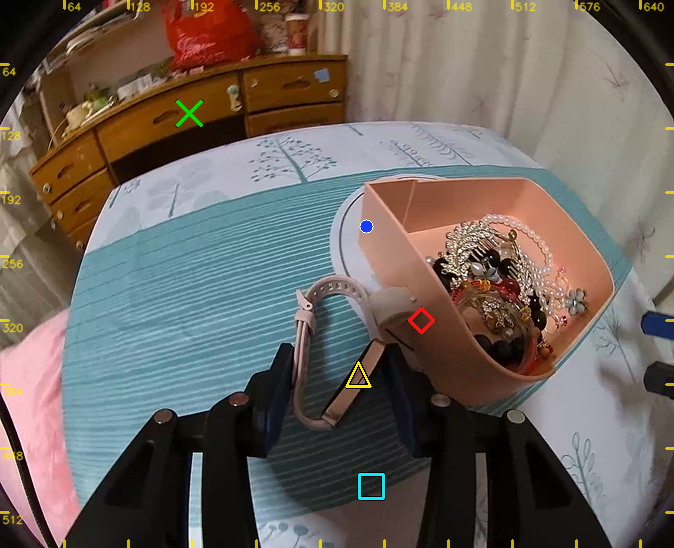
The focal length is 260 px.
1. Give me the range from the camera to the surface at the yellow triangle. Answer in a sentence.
The surface at the yellow triangle sits about 0.100m away.
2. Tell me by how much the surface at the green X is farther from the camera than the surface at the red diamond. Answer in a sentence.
It's 0.438m deeper.
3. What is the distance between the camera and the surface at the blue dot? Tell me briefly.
0.153m from the camera.
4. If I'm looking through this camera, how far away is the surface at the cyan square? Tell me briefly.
Roughly 0.092m.
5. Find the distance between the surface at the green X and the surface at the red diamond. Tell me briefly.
About 0.836m, straight-line.
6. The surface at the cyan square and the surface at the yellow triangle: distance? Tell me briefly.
Around 0.057m, point to point.
